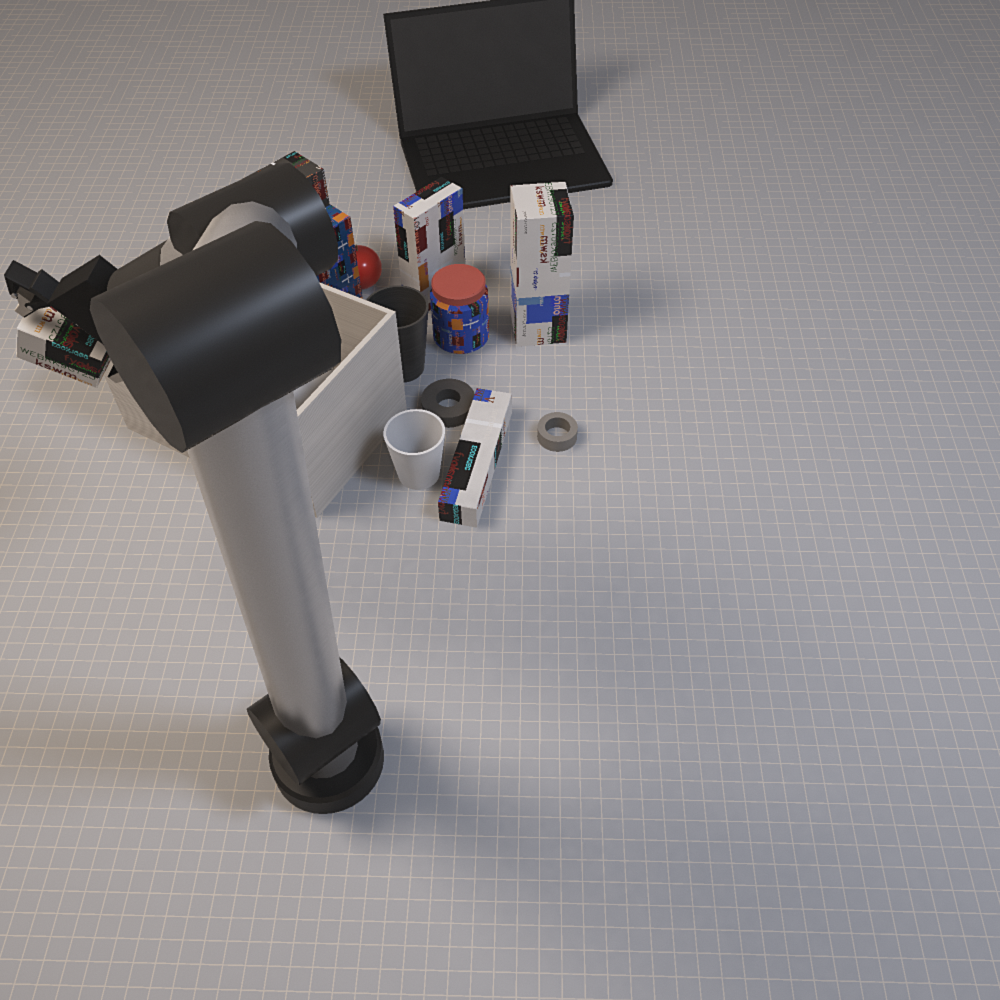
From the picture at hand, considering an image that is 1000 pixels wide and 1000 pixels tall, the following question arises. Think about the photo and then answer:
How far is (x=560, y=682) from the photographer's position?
1068 millimetres

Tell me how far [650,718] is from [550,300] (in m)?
0.574

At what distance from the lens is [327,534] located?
1.192 m

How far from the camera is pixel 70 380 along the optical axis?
1.354m

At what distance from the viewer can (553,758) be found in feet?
3.332

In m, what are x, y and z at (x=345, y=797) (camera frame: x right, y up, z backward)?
(-0.147, -0.284, -0.961)

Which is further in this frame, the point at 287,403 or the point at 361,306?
the point at 361,306

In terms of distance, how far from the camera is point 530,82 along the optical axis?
1.685 meters

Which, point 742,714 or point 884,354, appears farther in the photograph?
point 884,354

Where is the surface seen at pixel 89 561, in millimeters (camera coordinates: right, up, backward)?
(-477, -72, -1170)

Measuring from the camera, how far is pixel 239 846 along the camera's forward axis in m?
0.963

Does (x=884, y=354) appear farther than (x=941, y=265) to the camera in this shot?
No

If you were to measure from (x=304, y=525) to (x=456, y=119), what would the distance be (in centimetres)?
124.6

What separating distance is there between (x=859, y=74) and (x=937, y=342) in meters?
0.706

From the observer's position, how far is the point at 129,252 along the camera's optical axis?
1523 millimetres

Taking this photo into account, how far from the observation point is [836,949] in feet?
2.957

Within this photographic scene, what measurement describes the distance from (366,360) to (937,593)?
0.701 m
